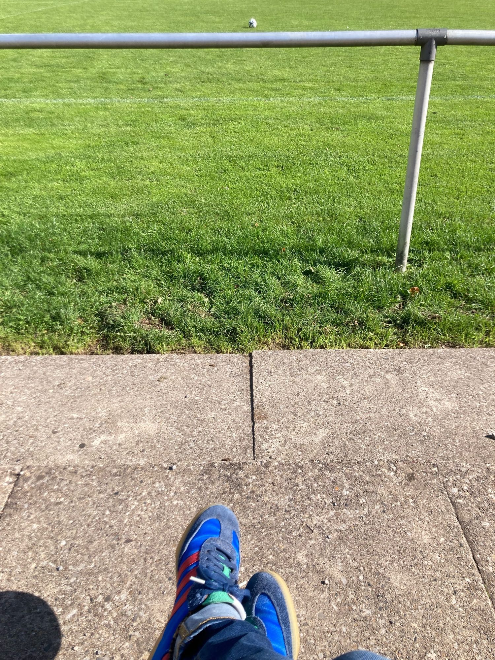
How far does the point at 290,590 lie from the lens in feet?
5.66

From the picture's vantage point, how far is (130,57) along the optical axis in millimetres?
12531

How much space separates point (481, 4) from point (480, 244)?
2517cm

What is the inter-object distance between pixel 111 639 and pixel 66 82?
10490 millimetres

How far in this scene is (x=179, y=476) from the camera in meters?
2.13

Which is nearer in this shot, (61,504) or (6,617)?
(6,617)

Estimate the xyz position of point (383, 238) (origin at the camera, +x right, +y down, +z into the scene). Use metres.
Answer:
(1.03, -0.69, 3.96)

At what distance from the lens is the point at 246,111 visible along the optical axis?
7.84 m

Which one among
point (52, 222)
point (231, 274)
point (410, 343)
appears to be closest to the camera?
point (410, 343)

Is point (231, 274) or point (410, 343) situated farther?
point (231, 274)

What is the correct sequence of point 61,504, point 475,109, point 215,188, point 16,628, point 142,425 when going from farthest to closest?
point 475,109 > point 215,188 > point 142,425 > point 61,504 > point 16,628

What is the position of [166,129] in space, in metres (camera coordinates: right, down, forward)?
(-1.07, -2.65, 6.94)

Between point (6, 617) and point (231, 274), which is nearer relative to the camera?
point (6, 617)

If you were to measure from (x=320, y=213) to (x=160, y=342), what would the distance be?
7.12 ft

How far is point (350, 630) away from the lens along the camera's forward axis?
163 centimetres

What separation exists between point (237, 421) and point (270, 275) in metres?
1.42

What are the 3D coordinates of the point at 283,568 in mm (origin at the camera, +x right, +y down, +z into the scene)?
(123, 815, 1794)

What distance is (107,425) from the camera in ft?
7.80

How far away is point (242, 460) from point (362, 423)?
0.58 metres

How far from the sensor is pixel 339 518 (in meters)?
1.95

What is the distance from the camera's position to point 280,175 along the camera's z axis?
17.6 feet

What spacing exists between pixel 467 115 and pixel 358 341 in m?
6.10

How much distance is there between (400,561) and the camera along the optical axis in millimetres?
1812
